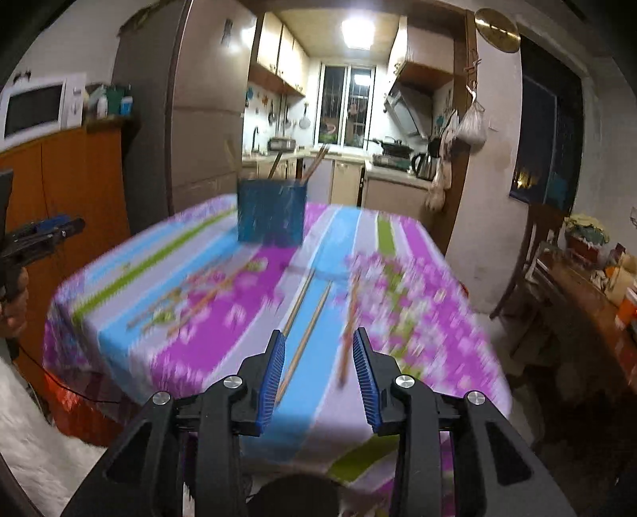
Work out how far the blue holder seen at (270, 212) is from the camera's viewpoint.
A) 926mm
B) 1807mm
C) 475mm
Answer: C
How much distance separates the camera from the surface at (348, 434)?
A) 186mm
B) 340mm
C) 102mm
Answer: A
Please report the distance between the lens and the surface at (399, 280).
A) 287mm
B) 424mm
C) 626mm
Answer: B
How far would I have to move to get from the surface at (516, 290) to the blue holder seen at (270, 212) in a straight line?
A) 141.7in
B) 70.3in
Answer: B
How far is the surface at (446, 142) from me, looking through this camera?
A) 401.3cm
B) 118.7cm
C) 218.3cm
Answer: B
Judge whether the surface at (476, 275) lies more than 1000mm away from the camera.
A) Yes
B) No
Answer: A
